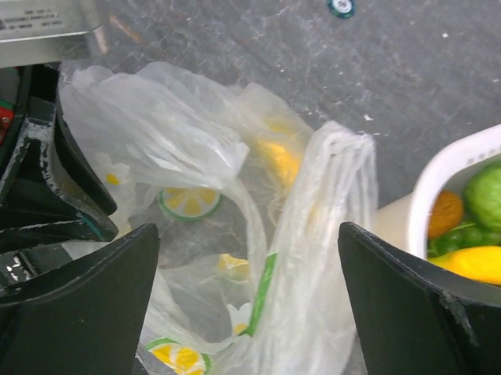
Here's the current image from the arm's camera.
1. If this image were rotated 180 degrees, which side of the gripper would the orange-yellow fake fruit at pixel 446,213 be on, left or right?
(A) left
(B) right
(A)
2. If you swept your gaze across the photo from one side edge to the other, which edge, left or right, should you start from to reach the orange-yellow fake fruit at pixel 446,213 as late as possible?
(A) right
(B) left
(B)
